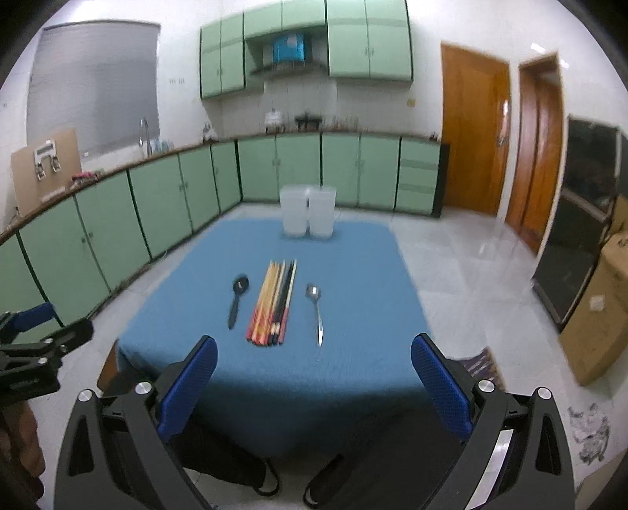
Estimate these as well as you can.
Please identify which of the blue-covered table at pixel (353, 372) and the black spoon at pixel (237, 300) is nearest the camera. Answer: Should be the blue-covered table.
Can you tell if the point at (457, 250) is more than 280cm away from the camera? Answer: No
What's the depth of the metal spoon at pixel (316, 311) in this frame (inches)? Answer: Close to 16.8in.
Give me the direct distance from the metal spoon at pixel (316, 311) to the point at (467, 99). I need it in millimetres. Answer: Around 2846mm, point to point.
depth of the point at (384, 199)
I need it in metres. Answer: The depth is 2.172m.
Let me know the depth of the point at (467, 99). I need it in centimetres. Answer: Maybe 173.2cm.
